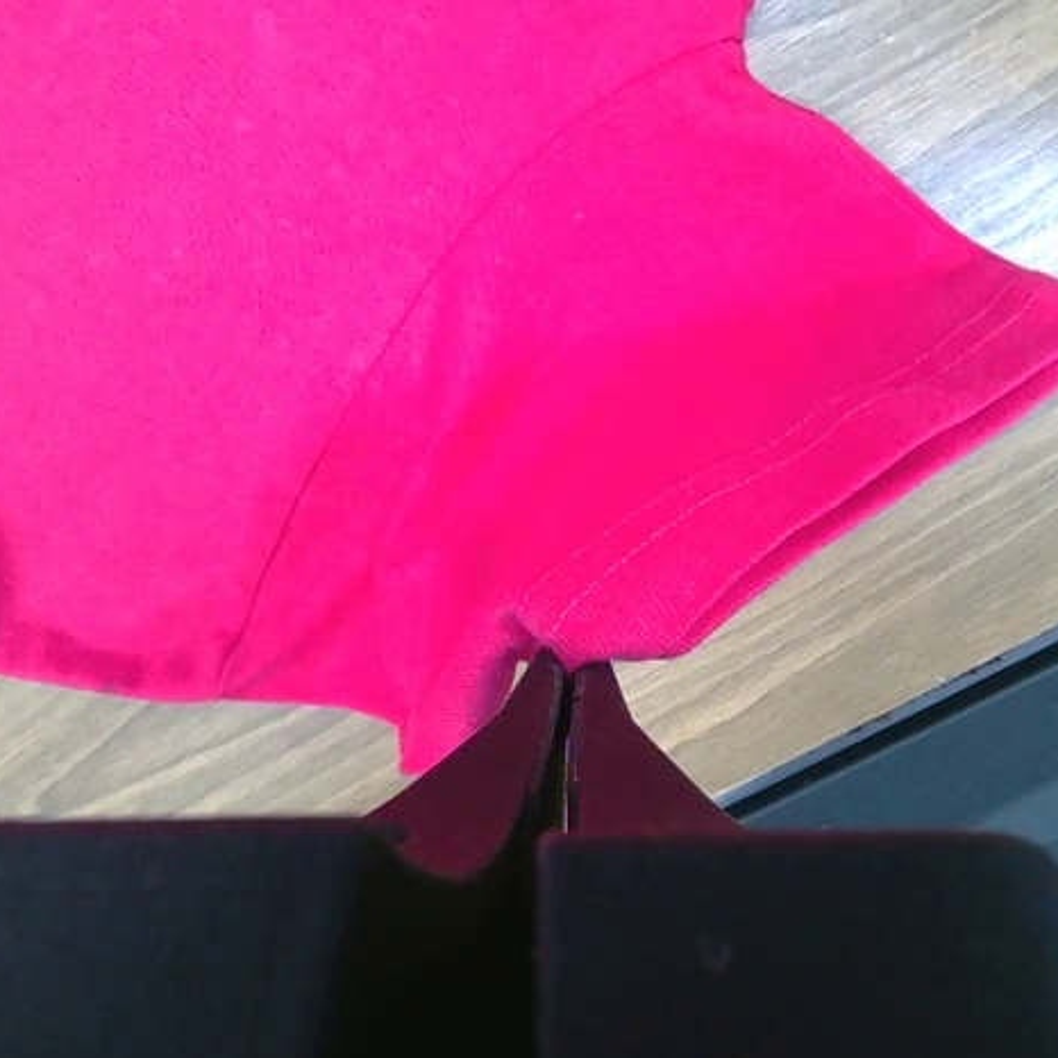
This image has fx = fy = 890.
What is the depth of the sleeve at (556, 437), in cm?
23.2
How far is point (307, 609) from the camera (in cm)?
24.5
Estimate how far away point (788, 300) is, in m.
0.216
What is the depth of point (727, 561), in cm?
16.2
